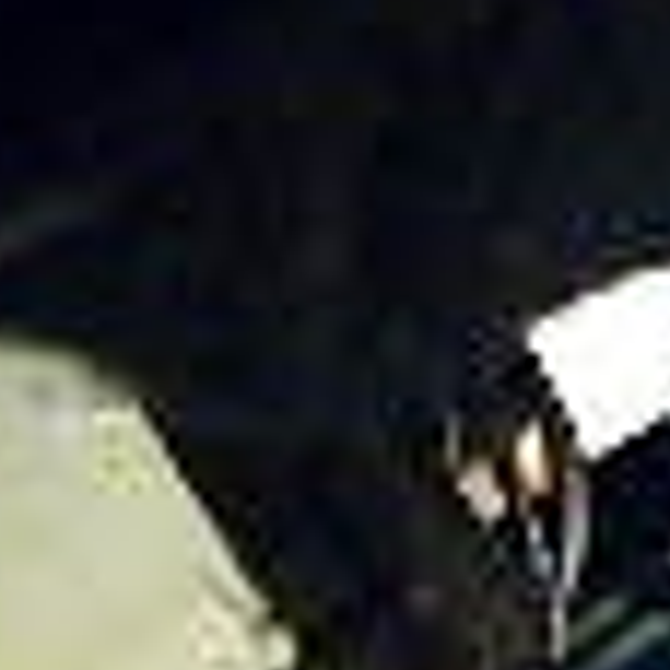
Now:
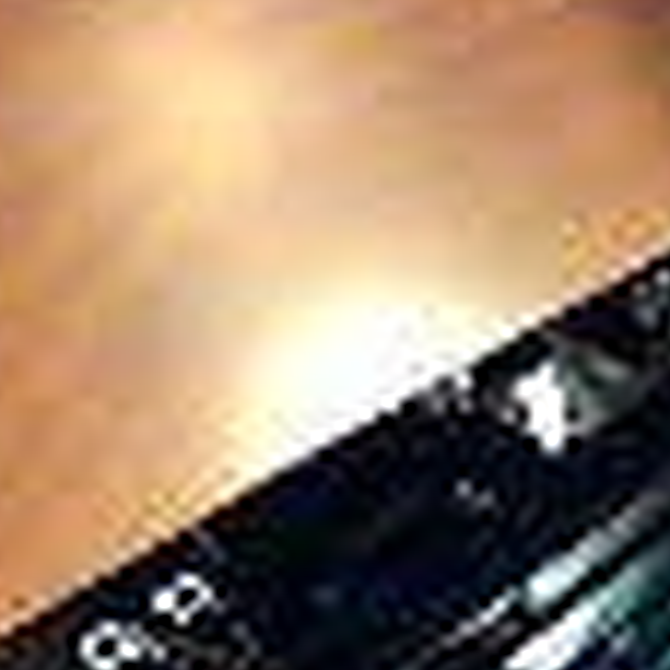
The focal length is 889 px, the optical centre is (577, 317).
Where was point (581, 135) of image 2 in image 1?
out of view
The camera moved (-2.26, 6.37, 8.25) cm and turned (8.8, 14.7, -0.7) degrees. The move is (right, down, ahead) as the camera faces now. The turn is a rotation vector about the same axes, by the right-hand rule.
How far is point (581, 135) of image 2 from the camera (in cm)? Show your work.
In image 1: out of view, so can't triangulate
Depth ≈ 19.5 cm
